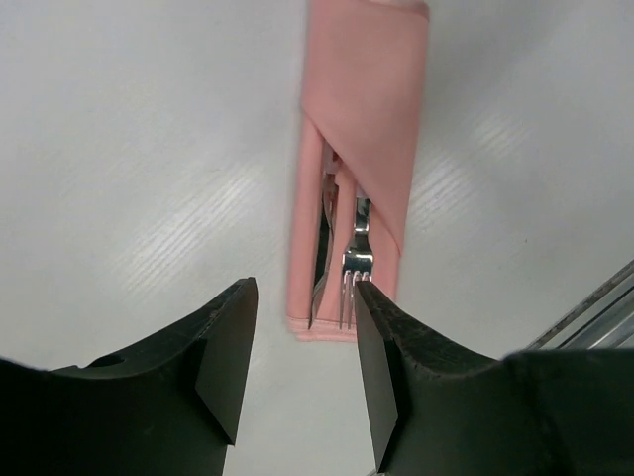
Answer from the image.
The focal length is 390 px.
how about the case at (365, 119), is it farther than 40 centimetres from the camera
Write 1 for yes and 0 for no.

0

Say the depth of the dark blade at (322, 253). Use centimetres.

I'd say 29.4 centimetres.

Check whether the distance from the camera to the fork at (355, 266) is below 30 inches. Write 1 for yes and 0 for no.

1

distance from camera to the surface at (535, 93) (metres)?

0.292 metres or so.

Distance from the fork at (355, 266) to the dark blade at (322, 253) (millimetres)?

They're about 27 millimetres apart.

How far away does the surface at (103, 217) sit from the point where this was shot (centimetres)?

29.1 centimetres, roughly.

